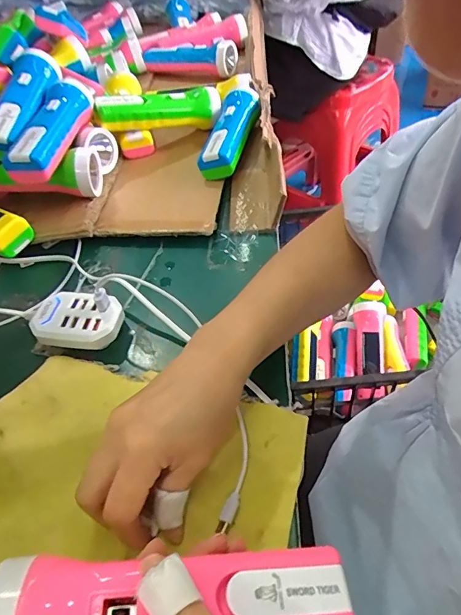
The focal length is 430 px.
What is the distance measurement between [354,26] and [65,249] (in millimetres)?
1001

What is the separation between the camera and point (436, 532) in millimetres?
319

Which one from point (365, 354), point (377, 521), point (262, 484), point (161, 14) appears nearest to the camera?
point (262, 484)

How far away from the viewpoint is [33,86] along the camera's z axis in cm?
49.4

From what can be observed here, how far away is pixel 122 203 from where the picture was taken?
1.659 feet

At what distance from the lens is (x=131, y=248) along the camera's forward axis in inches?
18.17

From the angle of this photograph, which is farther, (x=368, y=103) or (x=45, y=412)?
(x=368, y=103)

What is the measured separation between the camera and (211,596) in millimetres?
196

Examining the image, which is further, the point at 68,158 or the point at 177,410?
the point at 68,158

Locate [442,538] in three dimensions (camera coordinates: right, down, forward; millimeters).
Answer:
(157, 171, 314)

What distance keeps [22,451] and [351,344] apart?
530 mm

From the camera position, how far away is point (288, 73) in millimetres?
1114

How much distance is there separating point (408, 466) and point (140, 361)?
0.799ft

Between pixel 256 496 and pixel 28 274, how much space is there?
0.332 m

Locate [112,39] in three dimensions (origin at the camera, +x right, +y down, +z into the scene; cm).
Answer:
(-20.8, -47.3, 77.1)

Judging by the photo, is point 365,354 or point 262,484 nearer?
point 262,484

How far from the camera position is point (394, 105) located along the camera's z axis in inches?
51.46

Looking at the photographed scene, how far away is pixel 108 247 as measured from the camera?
0.464 meters

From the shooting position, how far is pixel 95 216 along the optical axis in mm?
485

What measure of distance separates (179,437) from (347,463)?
9.35 inches

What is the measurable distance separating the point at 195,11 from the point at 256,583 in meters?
1.041

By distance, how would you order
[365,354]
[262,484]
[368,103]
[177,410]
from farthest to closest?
[368,103]
[365,354]
[262,484]
[177,410]

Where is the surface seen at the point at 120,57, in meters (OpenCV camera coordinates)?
(-0.178, -0.405, 0.706)
